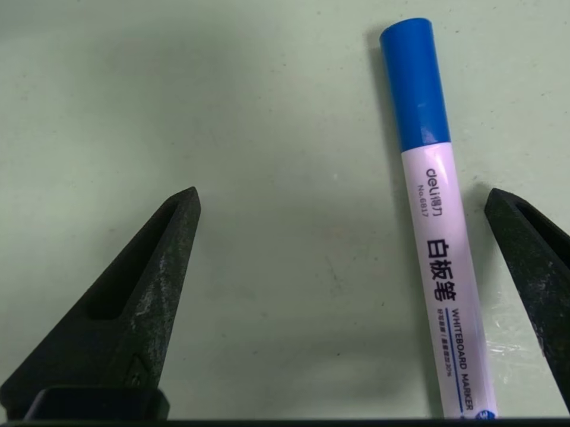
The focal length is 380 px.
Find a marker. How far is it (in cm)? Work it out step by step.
Pixel: (468, 402)
Edges: (413, 225), (464, 216)
Size in pixels = √((464 − 413)² + (225 − 216)²) = 52 px
Physical size ≈ 1.4 cm
Depth = focal length × physical size ÷ size in pixels = 380 × 1.4 ÷ 52 = 10.2 cm
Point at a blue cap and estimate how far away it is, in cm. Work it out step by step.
Pixel: (408, 46)
Edges: (390, 88), (439, 78)
Size in pixels = √((439 − 390)² + (88 − 78)²) = 50 px
Physical size ≈ 1.3 cm
Depth = focal length × physical size ÷ size in pixels = 380 × 1.3 ÷ 50 = 9.9 cm
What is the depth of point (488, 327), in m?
0.113
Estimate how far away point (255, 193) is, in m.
0.117
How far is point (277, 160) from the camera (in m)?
0.115
